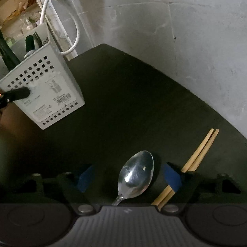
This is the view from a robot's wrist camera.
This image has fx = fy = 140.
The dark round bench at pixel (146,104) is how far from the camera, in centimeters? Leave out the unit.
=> 22.7
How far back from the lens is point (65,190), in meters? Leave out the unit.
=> 0.068
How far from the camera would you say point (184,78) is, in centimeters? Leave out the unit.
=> 21.8
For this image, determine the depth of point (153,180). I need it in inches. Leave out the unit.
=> 6.1
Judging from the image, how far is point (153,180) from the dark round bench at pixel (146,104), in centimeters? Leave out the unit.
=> 11.9
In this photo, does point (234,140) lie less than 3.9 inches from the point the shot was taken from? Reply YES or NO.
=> NO
